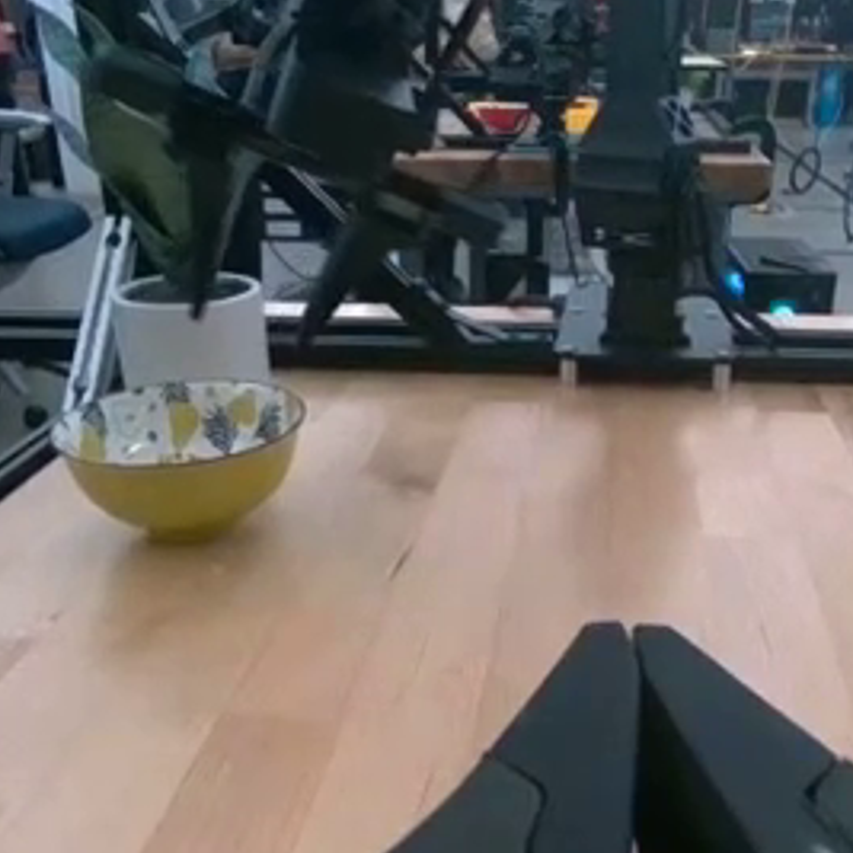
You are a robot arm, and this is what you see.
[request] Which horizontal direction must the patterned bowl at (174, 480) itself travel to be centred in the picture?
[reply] right
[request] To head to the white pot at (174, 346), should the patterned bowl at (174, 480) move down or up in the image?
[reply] up
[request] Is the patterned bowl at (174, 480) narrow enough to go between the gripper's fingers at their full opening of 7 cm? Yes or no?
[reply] No.
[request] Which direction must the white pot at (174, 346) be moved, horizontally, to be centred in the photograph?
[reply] right
